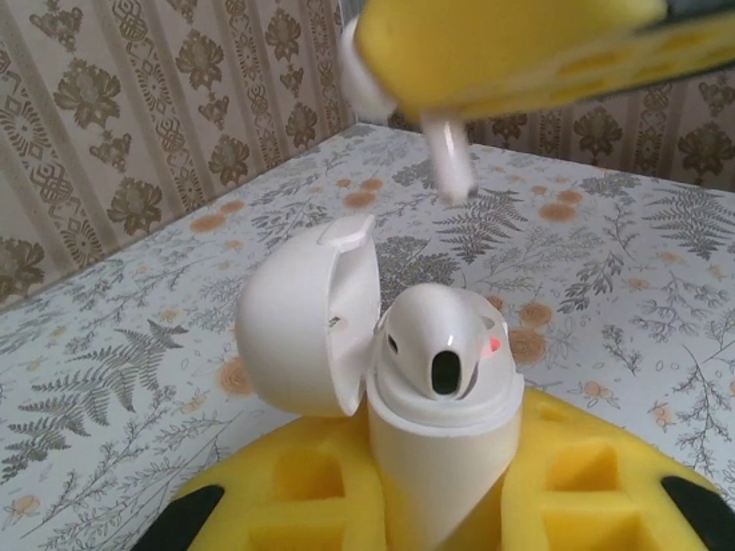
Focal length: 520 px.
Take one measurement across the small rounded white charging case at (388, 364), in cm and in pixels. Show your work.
Real size ≈ 4.0 cm
Edge pixels: (283, 246), (493, 483)
Size in the image = √((493 − 283)² + (483 − 246)²) = 317 px
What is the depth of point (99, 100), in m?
0.560
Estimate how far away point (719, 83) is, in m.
0.614
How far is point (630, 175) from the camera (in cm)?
65.7
